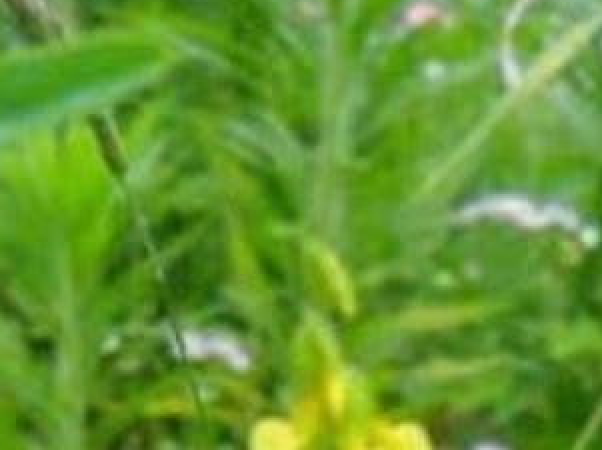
Q1. Along its longest axis, how long is the white flower at [527, 217], in cm? A rough figure will do. Return JSON.
A1. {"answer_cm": 3}

Q2. depth of the white flower at [527, 217]
(Unit: cm) A rough figure will do. Return JSON.
A2. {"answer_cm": 95}

